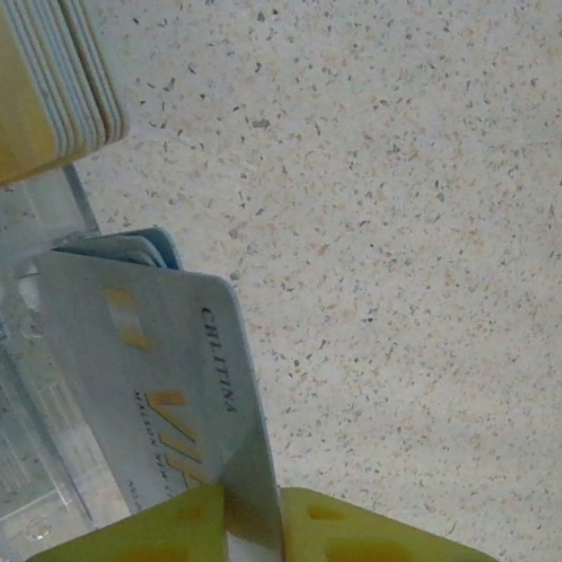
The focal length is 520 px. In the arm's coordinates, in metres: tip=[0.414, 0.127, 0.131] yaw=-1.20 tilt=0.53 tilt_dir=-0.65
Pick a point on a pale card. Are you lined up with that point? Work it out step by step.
Pale card: at (170, 394)
Spot straight below the gripper: (255, 511)
Error right in the picture ≈ -0.011 m
Error up in the picture ≈ 0.021 m
Picture right, in the arm's axes = (cos(yaw), sin(yaw)) = (cos(-1.20), sin(-1.20)) = (0.362, -0.932)
Picture up, in the arm's axes = (-sin(yaw), cos(yaw)) = (0.932, 0.362)
Move = error right × picture right + error up × picture up = -0.011 × (0.362, -0.932) + 0.021 × (0.932, 0.362) = (0.016, 0.018) m
Goal = tip + move = (0.414, 0.127) + (0.016, 0.018) = (0.430, 0.145) m
Length of the move = √(0.016² + 0.018²) = 0.024 m
Lined up (within 0.02 m)? 0.024 ≥ 0.02, so no
